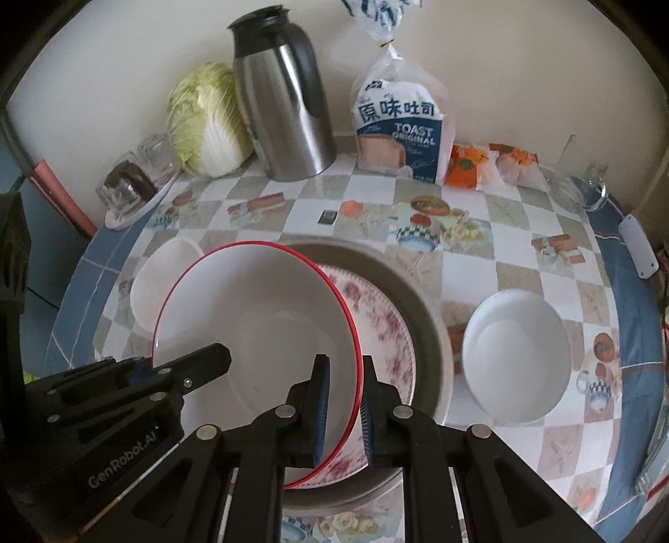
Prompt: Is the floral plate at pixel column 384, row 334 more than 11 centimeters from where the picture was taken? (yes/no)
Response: yes

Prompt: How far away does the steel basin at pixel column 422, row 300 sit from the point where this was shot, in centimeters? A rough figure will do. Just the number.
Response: 20

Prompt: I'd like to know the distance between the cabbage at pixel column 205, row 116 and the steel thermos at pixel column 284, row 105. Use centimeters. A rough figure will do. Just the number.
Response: 13

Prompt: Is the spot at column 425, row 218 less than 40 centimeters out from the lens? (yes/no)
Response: yes

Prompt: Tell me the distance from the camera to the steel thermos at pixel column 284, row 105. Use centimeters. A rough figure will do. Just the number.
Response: 26

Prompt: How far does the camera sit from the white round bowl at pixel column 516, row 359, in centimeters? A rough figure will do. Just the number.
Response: 19

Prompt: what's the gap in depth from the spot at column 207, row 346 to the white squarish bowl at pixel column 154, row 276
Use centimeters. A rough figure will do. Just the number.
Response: 13

